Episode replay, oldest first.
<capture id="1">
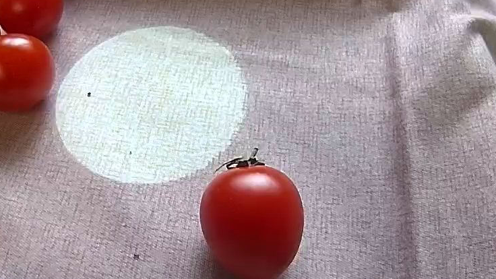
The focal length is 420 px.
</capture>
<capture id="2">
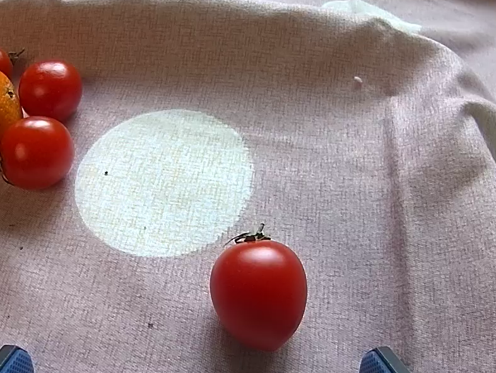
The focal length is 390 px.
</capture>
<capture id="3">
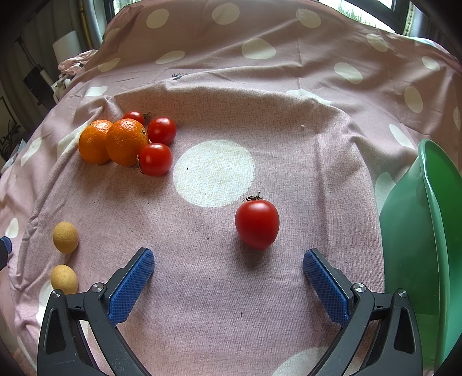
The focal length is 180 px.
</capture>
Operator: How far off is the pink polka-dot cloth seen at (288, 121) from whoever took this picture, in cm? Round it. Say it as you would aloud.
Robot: Fifteen centimetres
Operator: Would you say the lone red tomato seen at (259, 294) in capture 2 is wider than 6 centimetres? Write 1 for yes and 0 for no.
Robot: 0
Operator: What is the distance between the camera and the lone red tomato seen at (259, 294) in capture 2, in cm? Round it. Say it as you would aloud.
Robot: Ten centimetres
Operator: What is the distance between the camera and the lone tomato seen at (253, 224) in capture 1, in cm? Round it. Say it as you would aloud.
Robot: Ten centimetres
